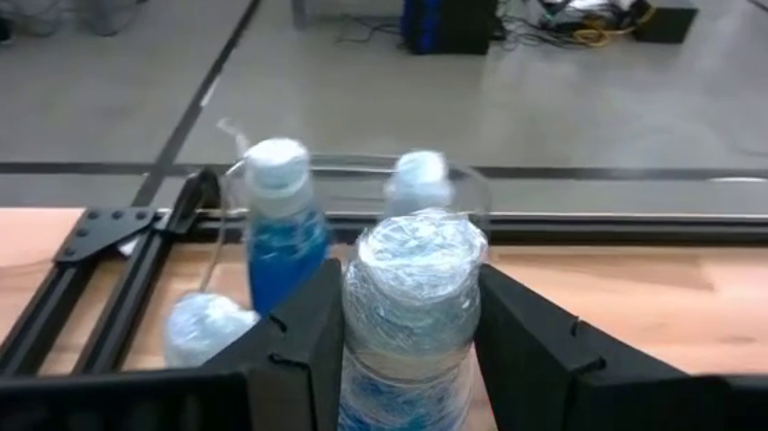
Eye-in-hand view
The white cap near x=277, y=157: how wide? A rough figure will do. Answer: 3 centimeters
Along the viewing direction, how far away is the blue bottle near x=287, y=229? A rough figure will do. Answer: 22 centimeters
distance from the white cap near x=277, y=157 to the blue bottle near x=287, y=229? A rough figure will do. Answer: 4 centimeters
